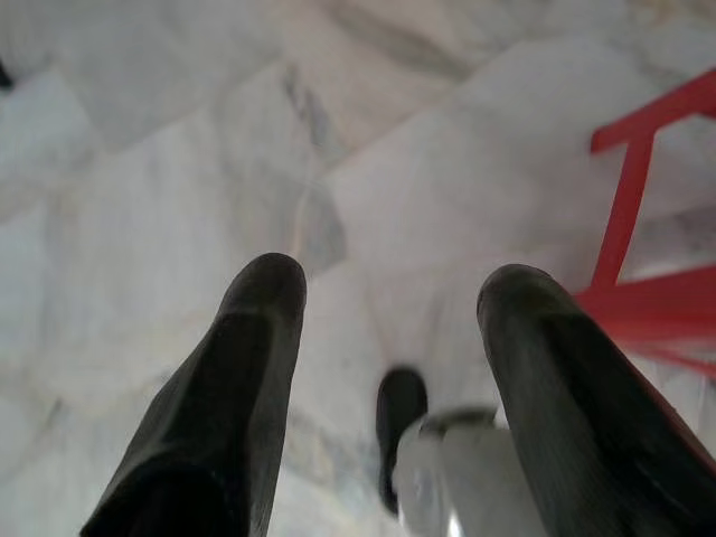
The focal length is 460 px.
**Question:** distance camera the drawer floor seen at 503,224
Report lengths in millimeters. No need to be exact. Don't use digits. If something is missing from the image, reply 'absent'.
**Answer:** absent

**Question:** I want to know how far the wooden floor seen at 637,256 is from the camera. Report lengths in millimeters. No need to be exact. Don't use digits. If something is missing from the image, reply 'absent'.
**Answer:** absent

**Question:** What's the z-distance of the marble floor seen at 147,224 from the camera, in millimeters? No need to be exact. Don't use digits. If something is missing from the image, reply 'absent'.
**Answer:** Seven hundred six millimetres.

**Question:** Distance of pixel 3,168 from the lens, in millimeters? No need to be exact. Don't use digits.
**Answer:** Seven hundred eighty-two millimetres.

